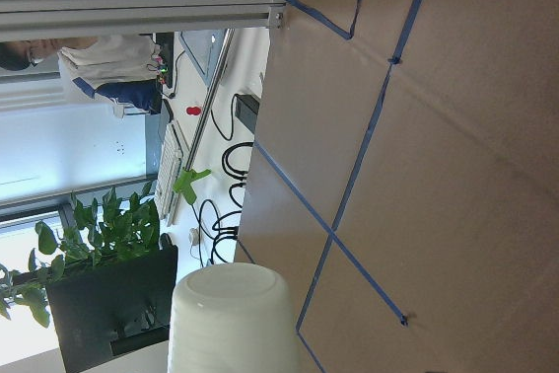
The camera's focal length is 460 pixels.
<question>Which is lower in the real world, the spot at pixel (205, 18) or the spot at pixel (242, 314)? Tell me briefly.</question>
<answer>It's the spot at pixel (205, 18).</answer>
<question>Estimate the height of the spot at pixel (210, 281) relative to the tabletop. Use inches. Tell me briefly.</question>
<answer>It's 11.8 inches up.</answer>
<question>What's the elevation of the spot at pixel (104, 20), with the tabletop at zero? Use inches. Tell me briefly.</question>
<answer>Its height is 9.6 inches.</answer>
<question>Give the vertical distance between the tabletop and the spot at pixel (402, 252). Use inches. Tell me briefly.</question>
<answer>Its height is 0.0 inches.</answer>
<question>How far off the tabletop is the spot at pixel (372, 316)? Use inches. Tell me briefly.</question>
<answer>Its height is 0.0 inches.</answer>
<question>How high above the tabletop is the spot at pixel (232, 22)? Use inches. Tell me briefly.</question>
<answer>Its height is 3.3 inches.</answer>
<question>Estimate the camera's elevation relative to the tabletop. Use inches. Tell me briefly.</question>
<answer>It's 14.5 inches up.</answer>
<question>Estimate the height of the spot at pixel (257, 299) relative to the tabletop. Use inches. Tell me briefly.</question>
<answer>Its height is 11.4 inches.</answer>
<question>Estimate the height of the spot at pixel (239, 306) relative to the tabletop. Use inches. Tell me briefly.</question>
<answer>It's 11.7 inches up.</answer>
